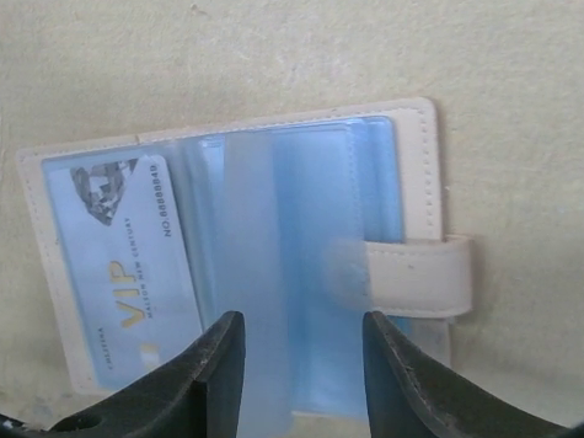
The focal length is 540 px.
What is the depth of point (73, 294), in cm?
22.2
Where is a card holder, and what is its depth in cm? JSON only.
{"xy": [304, 192], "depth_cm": 16.9}
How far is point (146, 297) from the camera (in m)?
0.204
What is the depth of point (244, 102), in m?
0.171
